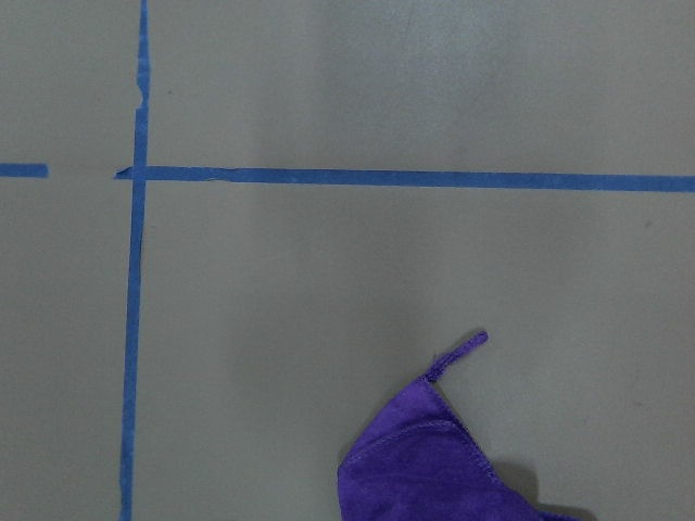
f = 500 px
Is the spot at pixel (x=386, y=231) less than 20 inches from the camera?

Yes.

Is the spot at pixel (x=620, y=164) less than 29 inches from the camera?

Yes.

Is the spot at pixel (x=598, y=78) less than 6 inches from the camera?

No.

